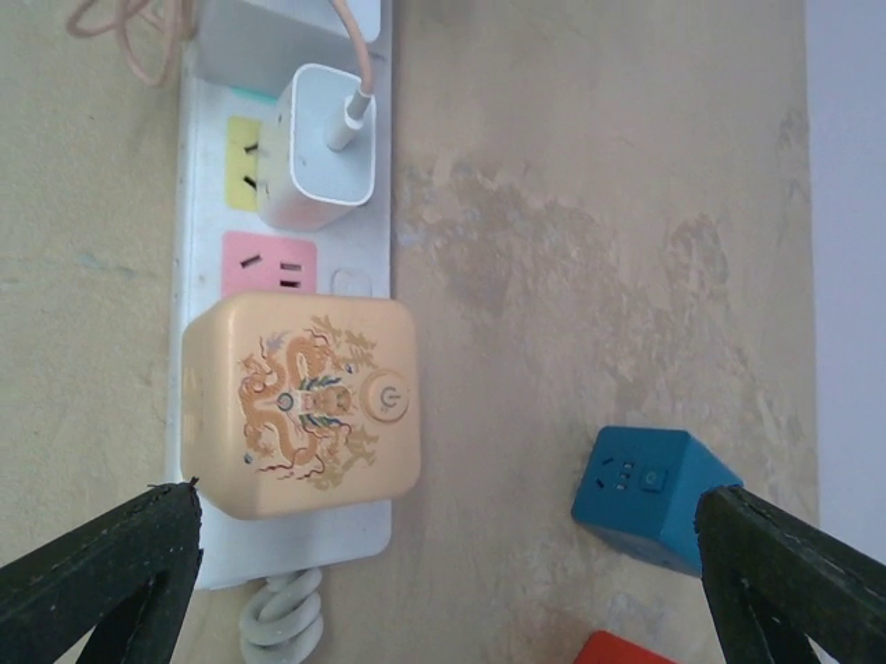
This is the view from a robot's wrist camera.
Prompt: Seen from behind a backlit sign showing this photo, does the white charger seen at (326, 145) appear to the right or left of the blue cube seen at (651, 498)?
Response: right

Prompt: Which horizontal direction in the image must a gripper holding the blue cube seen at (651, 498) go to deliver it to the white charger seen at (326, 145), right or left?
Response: left

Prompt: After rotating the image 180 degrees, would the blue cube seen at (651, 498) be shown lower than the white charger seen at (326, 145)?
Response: no

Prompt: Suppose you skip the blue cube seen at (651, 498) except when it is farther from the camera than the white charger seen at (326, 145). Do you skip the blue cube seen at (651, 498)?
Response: no

